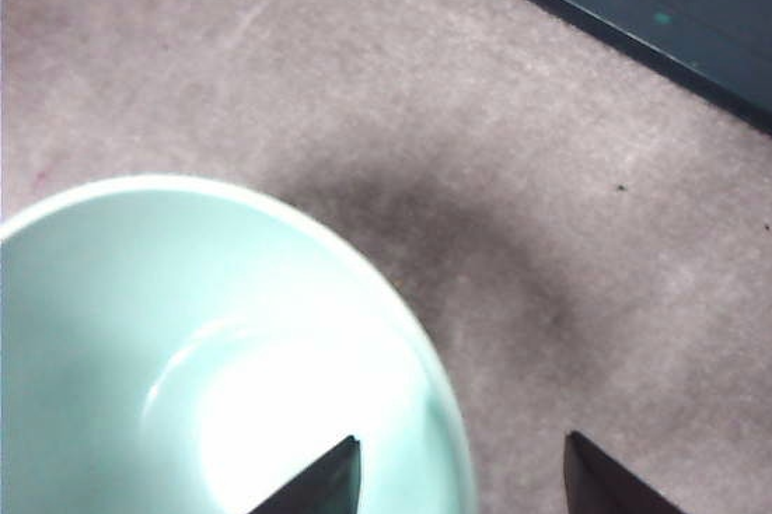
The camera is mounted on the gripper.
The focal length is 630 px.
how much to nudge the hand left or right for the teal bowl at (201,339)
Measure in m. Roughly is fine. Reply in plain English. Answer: From here, 0.07 metres left.
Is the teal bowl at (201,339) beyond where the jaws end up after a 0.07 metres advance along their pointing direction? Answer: No.
